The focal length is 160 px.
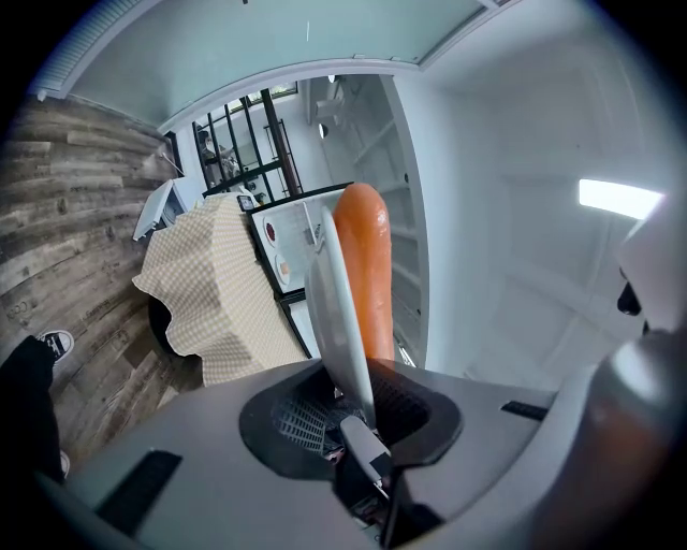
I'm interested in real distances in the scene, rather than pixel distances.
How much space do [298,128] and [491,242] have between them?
4889 mm

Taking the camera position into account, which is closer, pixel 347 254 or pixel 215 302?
pixel 347 254

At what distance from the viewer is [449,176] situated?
1463 mm

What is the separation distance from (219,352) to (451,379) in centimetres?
56.6

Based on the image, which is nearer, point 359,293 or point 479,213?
point 359,293

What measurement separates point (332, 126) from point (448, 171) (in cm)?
341.9

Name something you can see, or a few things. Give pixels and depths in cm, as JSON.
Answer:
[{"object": "plate", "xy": [338, 310], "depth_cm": 7.5}, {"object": "carrot", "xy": [365, 269], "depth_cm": 10.2}]

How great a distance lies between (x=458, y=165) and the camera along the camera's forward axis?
143.3 centimetres

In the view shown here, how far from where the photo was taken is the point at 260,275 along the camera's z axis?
0.64 m

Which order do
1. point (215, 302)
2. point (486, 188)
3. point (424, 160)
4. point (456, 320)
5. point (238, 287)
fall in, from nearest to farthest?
1. point (215, 302)
2. point (238, 287)
3. point (424, 160)
4. point (486, 188)
5. point (456, 320)

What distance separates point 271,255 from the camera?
0.69 metres

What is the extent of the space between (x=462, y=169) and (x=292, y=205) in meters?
2.04

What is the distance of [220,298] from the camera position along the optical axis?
37.8cm

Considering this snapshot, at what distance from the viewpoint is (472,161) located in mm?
1431

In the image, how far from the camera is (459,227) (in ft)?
5.61

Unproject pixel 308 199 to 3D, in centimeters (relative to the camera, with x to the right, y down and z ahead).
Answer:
(-15.1, -31.6, 61.7)

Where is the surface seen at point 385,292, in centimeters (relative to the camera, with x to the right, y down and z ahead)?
(2.7, 1.1, 10.6)

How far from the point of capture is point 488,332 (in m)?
2.69
